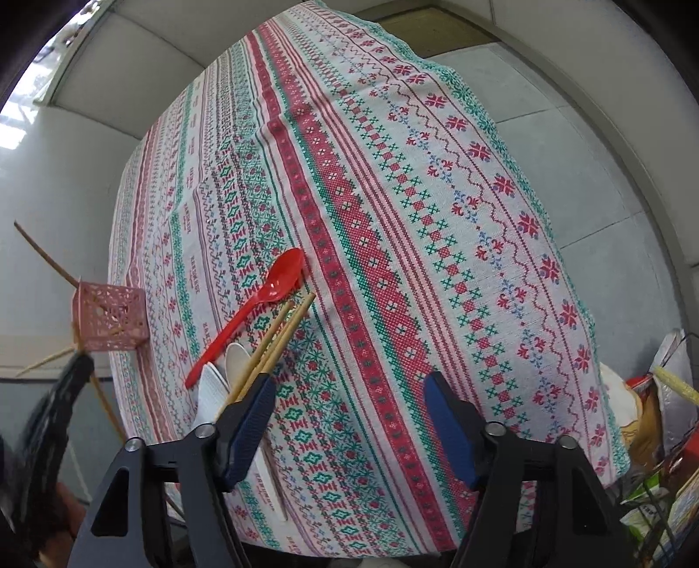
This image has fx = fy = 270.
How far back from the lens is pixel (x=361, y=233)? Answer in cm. That's 17.1 centimeters.
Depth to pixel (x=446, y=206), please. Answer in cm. 15.0 centimeters or so.
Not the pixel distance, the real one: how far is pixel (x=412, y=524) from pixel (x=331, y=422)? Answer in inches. The distance is about 3.9 inches.
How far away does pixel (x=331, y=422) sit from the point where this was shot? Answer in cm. Roughly 17.2 centimeters.
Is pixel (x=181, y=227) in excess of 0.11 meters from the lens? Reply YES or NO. YES
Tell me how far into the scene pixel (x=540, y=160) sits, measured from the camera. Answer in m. 0.385 meters.
